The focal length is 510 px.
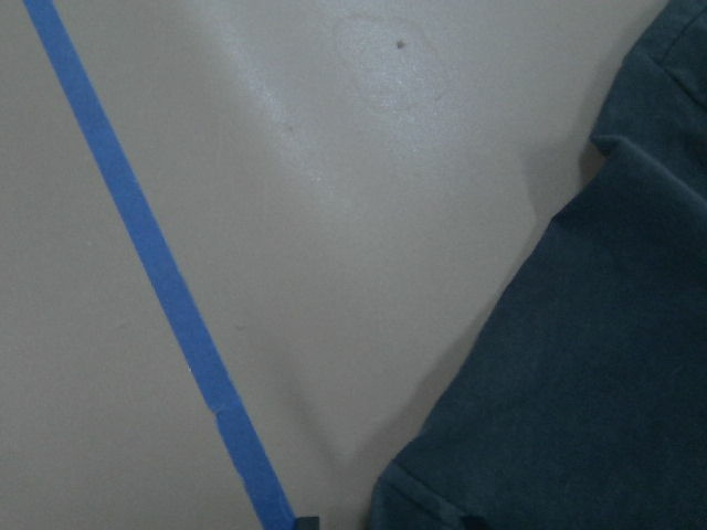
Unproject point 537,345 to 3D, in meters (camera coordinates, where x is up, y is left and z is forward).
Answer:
(-0.027, -0.064, 0.179)

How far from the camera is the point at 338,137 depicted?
0.640 ft

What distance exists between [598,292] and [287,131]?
129 millimetres

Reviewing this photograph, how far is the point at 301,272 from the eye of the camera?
18.0 cm

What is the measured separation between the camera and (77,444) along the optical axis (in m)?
0.157

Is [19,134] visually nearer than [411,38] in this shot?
Yes

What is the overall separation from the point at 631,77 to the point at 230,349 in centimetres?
19.2

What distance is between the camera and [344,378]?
0.172 m

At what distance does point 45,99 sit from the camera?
185 mm

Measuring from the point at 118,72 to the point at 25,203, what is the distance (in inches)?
2.32

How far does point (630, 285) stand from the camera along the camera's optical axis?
0.620ft

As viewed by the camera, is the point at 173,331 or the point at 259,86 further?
the point at 259,86

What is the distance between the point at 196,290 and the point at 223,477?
2.38 inches

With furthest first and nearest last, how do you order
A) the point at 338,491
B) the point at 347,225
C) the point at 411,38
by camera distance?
the point at 411,38
the point at 347,225
the point at 338,491

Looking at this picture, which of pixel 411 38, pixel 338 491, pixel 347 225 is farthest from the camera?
pixel 411 38

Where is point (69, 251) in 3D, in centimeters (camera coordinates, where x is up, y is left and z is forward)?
(0.6, 9.6, 17.2)

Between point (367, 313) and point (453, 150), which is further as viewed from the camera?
point (453, 150)

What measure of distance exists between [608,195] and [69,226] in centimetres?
19.3

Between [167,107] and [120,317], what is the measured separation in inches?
3.11

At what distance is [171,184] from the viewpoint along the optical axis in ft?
0.599

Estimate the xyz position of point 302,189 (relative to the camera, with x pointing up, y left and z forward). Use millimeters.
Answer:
(29, 19, 188)

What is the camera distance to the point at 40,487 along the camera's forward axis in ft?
0.501

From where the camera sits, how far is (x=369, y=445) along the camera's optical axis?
0.548 feet
